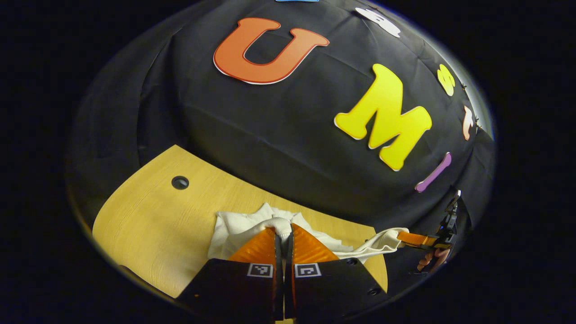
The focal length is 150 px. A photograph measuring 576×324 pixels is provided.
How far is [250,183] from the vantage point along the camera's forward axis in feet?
1.687

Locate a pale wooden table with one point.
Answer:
(148, 211)

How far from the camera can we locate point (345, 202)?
22.16 inches

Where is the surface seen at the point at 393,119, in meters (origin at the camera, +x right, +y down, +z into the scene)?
(0.357, -0.174, 0.361)

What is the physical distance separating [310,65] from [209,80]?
0.980 ft

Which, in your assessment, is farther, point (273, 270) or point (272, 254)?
point (272, 254)

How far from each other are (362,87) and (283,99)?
0.791 ft

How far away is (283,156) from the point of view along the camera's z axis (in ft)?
1.489

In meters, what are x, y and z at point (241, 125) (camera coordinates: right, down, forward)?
(-0.136, -0.133, 0.403)

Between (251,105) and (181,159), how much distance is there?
12.03 inches

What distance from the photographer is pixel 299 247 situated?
8.9cm

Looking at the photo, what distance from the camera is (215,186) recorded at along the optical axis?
39.5 cm

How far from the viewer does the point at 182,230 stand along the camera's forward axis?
0.734ft

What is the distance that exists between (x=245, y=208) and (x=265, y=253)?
13.43 inches

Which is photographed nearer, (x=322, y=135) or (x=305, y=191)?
(x=322, y=135)

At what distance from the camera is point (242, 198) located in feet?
1.383

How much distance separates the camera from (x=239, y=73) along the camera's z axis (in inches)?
12.47
